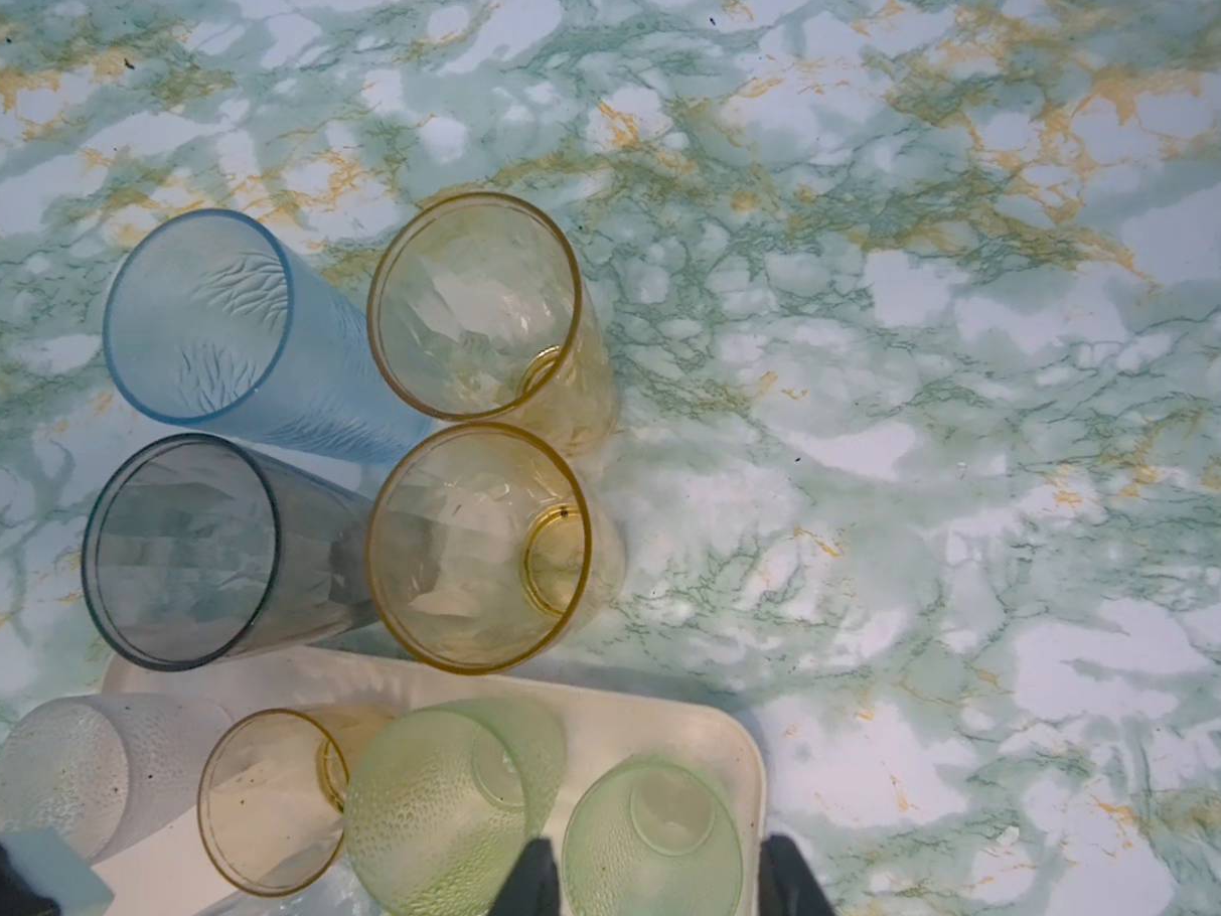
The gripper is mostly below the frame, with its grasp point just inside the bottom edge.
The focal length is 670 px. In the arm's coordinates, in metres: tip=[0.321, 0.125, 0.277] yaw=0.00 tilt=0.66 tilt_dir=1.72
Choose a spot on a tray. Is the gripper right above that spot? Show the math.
Tray: at (161, 876)
Where the gripper would land: (705, 688)
Gap right in the image ≈ -0.307 m
Gap up in the image ≈ -0.098 m
Image right, in the arm's axes = (cos(yaw), sin(yaw)) = (cos(0.00), sin(0.00)) = (1.000, 0.000)
Image up, in the arm's axes = (-sin(yaw), cos(yaw)) = (0.000, 1.000)
Move = gap right × image right + gap up × image up = -0.307 × (1.000, 0.000) + (-0.098) × (0.000, 1.000) = (-0.307, -0.098) m
New position = tip + move = (0.321, 0.125) + (-0.307, -0.098) = (0.014, 0.027) m
Distance to move = √((-0.307)² + (-0.098)²) = 0.322 m
Lined up (within 0.02 m)? 0.322 ≥ 0.02, so no
